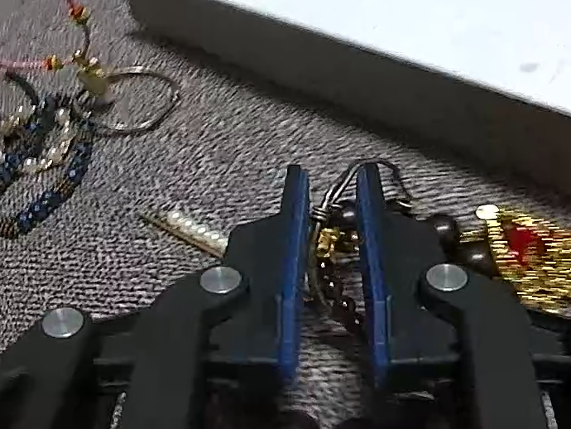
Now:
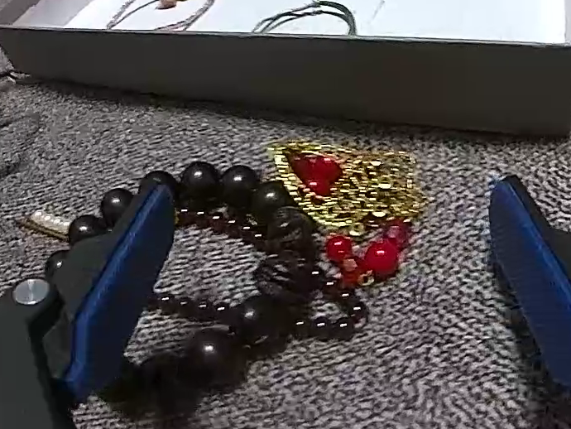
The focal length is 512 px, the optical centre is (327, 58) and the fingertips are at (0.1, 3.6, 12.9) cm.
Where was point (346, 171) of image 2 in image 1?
[549, 250]
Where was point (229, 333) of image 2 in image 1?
[428, 400]
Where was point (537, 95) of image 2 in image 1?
out of view
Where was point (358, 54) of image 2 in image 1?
[552, 125]
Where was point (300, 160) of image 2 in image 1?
[512, 229]
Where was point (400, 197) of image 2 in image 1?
out of view
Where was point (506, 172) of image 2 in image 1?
out of view
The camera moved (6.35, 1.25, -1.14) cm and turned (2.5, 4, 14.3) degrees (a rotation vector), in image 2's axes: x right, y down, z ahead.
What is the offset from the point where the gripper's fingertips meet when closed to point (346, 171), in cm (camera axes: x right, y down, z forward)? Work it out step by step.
In image 1: (549, 250)
Lens distortion: too large to triangulate
Depth by eye: about 15.3 cm
Right of the camera = (x - centre x) * depth / focal length = (346 - 327) * 15.3 / 512 = 0.6 cm
Down from the camera = (y - centre y) * depth / focal length = (171 - 58) * 15.3 / 512 = 3.4 cm
Offset = (right, down, depth) - fingertips = (0.6, 3.4, 15.3) - (0.1, 3.6, 12.9) = (0.5, -0.2, 2.4) cm
Between the fingers? no
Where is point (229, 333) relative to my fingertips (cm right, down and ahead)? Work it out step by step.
In image 1: (428, 400)
Lens distortion: too large to triangulate
Depth by eye: about 11.4 cm
Right of the camera: about -2.5 cm
Down from the camera: about 6.9 cm
Offset = (right, down, depth) - fingertips = (-2.5, 6.9, 11.4) - (0.1, 3.6, 12.9) = (-2.6, 3.3, -1.5) cm
Between the fingers? no
